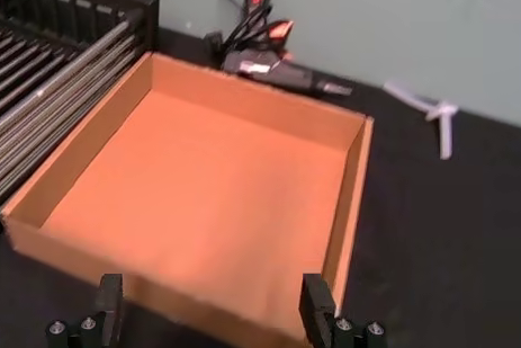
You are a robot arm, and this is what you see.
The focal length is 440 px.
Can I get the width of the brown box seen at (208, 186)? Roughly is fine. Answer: ~8 inches.
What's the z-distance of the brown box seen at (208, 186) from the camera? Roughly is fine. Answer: ~13 inches.
